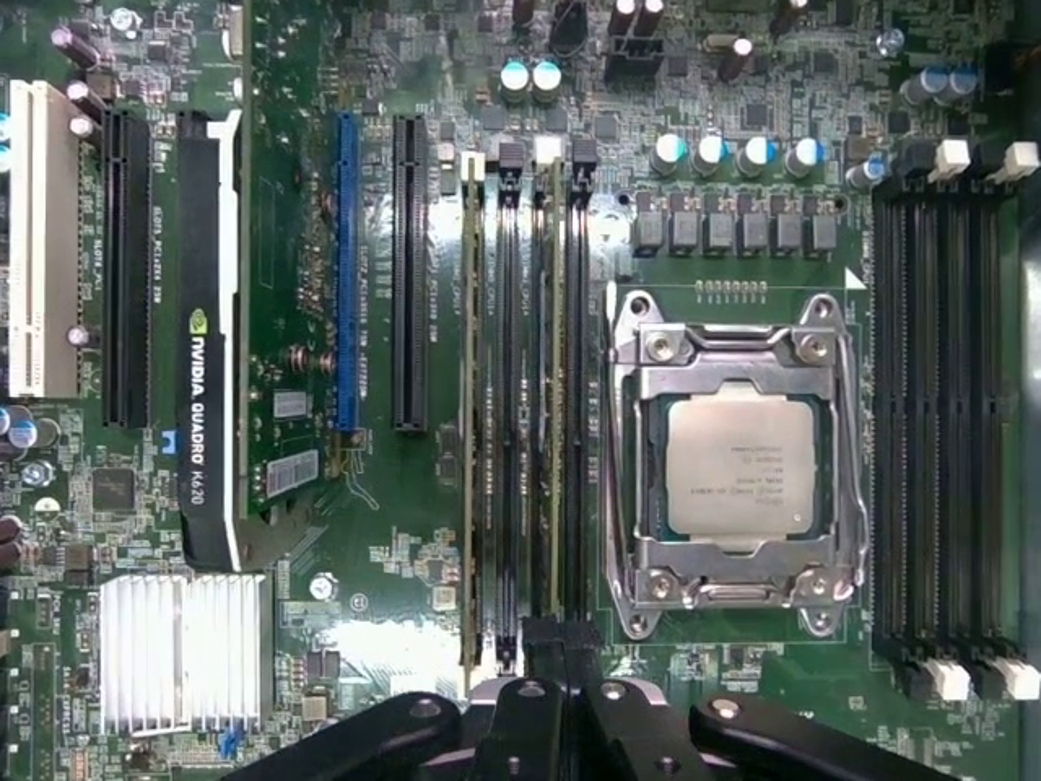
The motherboard at <431, 324> lies, in relation to the square silver processor at <739, 451>, on the left side of it in the image.
Looking at the image, the square silver processor at <739, 451> is positioned relative to the motherboard at <431, 324> in this vertical direction: down.
